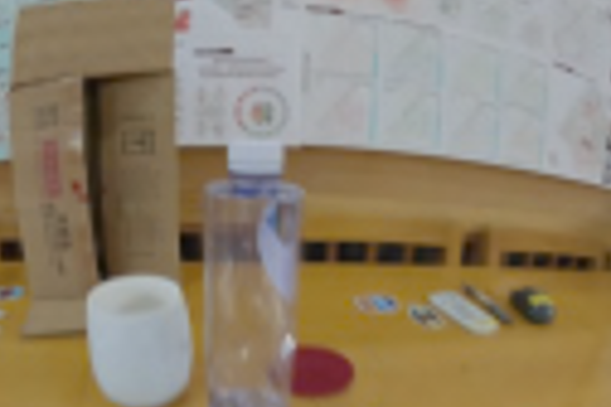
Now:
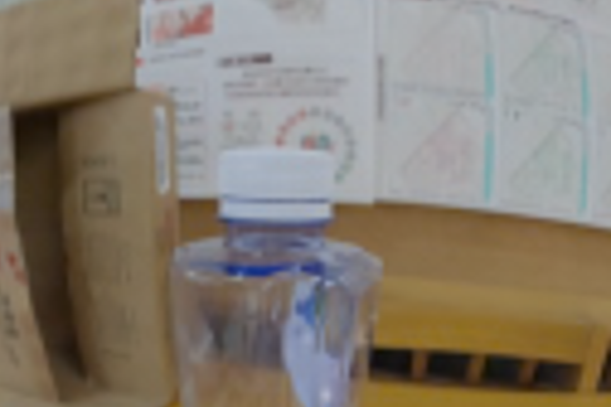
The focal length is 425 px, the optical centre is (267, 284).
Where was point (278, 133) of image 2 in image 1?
[237, 102]
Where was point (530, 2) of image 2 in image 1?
[409, 16]
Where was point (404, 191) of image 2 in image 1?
[319, 138]
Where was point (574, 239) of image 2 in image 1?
[432, 166]
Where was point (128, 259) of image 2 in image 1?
[158, 182]
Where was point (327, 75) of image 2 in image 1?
[270, 64]
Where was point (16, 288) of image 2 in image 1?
[77, 207]
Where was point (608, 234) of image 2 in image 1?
[456, 162]
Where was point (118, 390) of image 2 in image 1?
hidden
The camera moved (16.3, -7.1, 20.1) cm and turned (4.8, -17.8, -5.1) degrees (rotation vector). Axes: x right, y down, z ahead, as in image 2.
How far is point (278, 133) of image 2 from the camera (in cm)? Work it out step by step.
In image 1: (237, 102)
Lens distortion: too large to triangulate
Depth ≈ 43.9 cm
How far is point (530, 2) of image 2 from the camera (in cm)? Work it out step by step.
In image 1: (409, 16)
Lens distortion: too large to triangulate
Depth ≈ 31.2 cm
